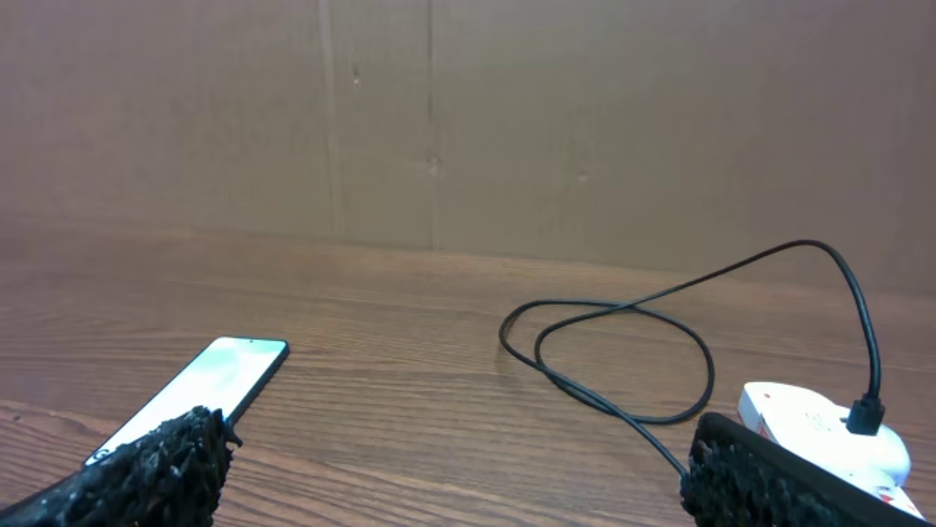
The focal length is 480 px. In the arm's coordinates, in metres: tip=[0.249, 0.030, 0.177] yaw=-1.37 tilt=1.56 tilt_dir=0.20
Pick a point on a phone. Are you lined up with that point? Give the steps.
Phone: at (206, 384)
Going straight down, the gripper lands: below the picture
Gap right in the picture ≈ -0.207 m
Gap up in the picture ≈ 0.234 m
Picture right, in the arm's axes = (cos(yaw), sin(yaw)) = (cos(-1.37), sin(-1.37)) = (0.199, -0.980)
Picture up, in the arm's axes = (-sin(yaw), cos(yaw)) = (0.980, 0.199)
Move = gap right * picture right + gap up * picture up = -0.207 * (0.199, -0.980) + 0.234 * (0.980, 0.199) = (0.188, 0.249) m
Target = tip + move = (0.249, 0.030) + (0.188, 0.249) = (0.437, 0.279) m
Distance to move = sqrt(0.188^2 + 0.249^2) = 0.312 m
Lined up (within 0.02 m)? 0.312 >= 0.02, so no
